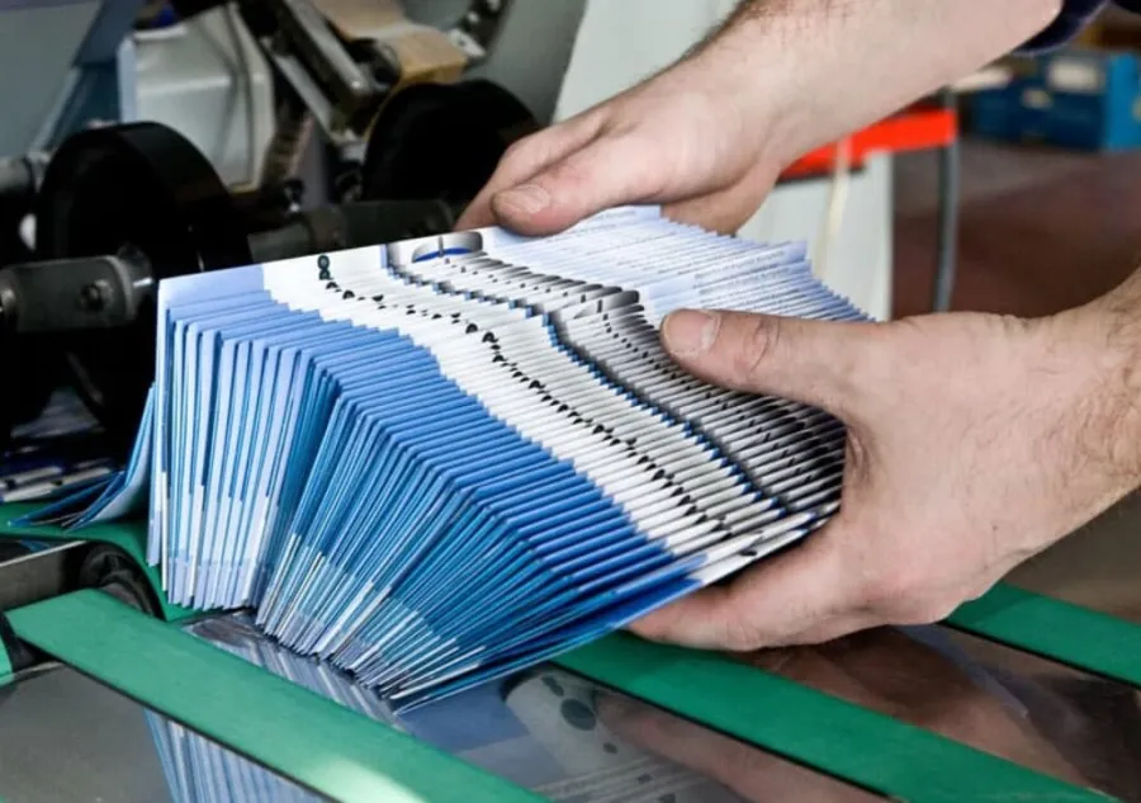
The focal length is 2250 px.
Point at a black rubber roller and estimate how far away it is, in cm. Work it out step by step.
Position in the image: (142, 227)
Opposite edges: (112, 435), (147, 123)
Span in the image = √((147 - 112)² + (435 - 123)²) = 314 px
Physical span ≈ 14.5 cm
Distance from the camera = focal length × physical span / span in the image = 2250 × 14.5 / 314 = 103.9 cm
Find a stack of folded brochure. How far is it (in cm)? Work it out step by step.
Position in the image: (467, 443)
Opposite edges: (36, 519), (822, 411)
Span in the image = √((822 - 36)² + (519 - 411)²) = 793 px
Physical span ≈ 30.0 cm
Distance from the camera = focal length × physical span / span in the image = 2250 × 30.0 / 793 = 85.1 cm
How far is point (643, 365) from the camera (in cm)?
90.3
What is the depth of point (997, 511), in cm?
84.7
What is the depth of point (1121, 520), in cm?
101.5
